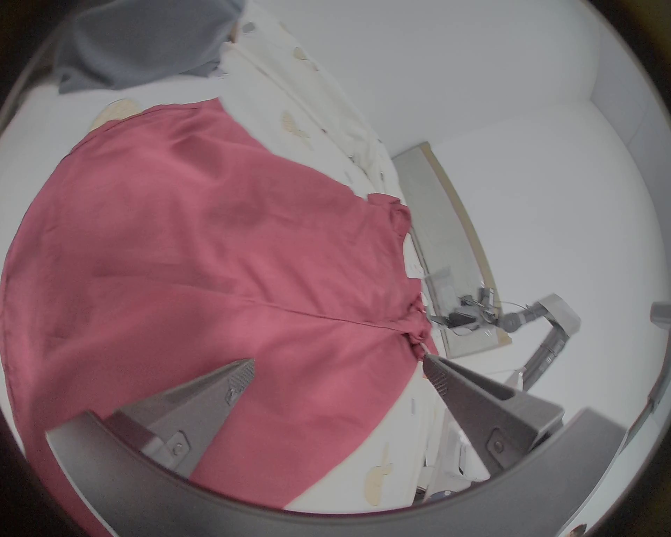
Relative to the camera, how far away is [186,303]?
7.1 centimetres

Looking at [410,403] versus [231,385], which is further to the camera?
[410,403]

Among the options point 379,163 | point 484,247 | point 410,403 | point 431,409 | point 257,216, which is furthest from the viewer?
point 484,247

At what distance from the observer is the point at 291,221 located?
0.157m

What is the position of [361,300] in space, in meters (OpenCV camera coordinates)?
(0.033, 0.040, 0.223)

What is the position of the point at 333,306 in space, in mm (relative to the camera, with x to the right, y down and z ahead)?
(-2, 37, 176)

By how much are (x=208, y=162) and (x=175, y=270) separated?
68 mm

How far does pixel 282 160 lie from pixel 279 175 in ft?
0.056

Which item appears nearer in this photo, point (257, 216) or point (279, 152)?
point (257, 216)

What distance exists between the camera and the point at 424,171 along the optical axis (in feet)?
3.683

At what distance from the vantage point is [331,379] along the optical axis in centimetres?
13.5

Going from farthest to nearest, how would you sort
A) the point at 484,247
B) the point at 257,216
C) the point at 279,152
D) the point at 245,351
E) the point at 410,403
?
the point at 484,247
the point at 410,403
the point at 279,152
the point at 257,216
the point at 245,351

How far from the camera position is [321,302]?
0.539ft

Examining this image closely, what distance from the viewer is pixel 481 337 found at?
82.6 cm

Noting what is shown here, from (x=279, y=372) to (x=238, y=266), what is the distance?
7.1 cm

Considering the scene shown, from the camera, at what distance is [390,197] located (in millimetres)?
423

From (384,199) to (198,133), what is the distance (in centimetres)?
39.2

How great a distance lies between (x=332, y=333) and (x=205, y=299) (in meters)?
0.110

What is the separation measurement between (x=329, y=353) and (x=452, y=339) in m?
1.099

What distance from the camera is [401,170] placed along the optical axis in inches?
47.75

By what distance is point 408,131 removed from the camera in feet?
3.344

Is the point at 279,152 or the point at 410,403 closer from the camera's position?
the point at 279,152

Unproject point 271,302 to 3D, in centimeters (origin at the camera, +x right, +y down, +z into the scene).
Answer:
(-4.3, 2.2, 11.7)
